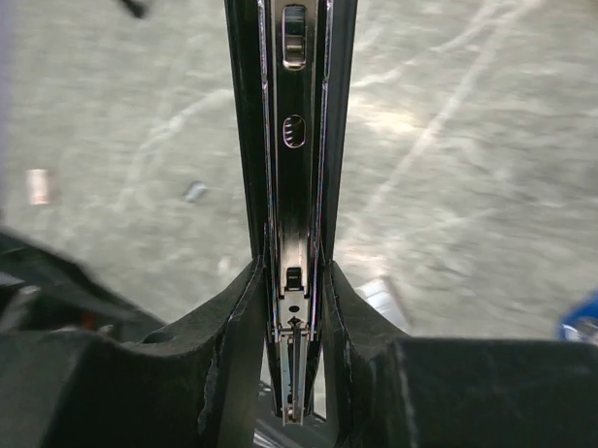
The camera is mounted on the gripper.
The estimated depth of point [550, 202] from the camera is 29 cm.
As for point [146, 156] and point [574, 193], the farther away is point [146, 156].
Measured in 3D, the distance from point [404, 269] to point [550, 202] is 13 cm.
Given point [13, 270] and point [276, 236], the farther one from the lens is point [13, 270].
The distance from the camera to point [249, 17] is 9 cm.
From the look of it, point [404, 269] is 35 cm from the camera.
